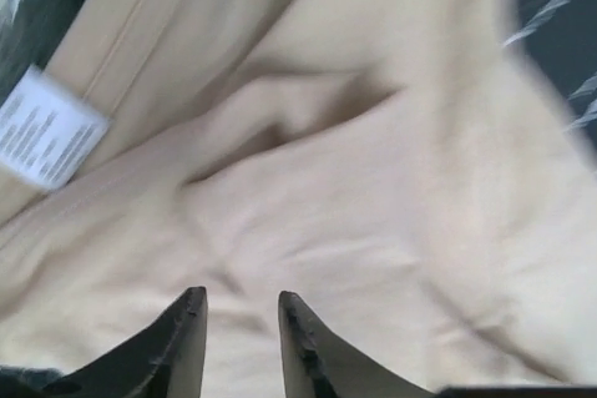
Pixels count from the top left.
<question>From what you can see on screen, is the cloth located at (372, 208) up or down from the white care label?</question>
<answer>down</answer>
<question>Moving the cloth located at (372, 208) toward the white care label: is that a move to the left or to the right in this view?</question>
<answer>left</answer>
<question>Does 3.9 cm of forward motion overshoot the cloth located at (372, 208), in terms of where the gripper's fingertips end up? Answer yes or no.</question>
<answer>no</answer>
